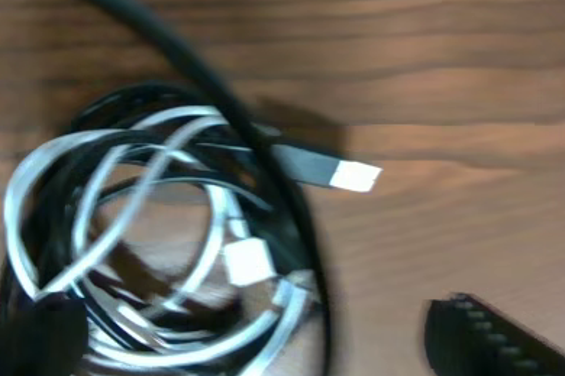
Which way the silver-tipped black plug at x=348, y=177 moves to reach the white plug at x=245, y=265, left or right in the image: left.
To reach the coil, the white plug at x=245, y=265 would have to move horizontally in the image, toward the left.
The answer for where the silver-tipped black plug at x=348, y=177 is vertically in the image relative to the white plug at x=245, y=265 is up.
